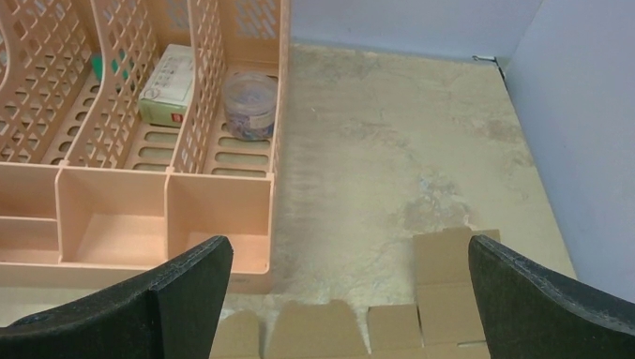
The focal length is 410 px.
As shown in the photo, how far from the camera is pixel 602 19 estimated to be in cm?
44.1

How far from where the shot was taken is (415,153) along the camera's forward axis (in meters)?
0.495

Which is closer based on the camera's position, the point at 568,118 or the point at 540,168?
the point at 568,118

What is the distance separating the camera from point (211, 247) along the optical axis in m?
0.132

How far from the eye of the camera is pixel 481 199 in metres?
0.456

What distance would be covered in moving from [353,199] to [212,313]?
0.321m

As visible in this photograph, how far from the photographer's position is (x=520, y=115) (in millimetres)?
601

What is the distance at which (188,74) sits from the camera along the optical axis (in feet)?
1.620

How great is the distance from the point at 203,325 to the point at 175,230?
9.89 inches

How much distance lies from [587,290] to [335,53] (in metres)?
0.562

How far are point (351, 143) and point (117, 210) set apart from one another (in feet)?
0.847

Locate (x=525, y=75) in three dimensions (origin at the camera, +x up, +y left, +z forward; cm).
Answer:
(15.8, -31.6, 60.0)

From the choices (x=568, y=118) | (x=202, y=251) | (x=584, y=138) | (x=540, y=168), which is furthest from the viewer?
(x=540, y=168)

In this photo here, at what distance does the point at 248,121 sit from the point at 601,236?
39.8 centimetres

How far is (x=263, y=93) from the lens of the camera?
0.479m

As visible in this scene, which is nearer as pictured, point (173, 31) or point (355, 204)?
point (355, 204)

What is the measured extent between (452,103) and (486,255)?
47.5 cm

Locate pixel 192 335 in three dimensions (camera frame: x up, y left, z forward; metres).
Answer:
(-0.043, 0.035, 0.114)

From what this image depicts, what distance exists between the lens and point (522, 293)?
9.7 cm

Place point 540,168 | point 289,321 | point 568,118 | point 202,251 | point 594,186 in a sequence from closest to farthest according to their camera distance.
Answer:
1. point 202,251
2. point 289,321
3. point 594,186
4. point 568,118
5. point 540,168

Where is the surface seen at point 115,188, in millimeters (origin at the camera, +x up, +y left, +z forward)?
(-8, 170, 360)

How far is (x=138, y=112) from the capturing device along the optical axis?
48.1 centimetres

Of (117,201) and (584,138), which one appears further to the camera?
(584,138)
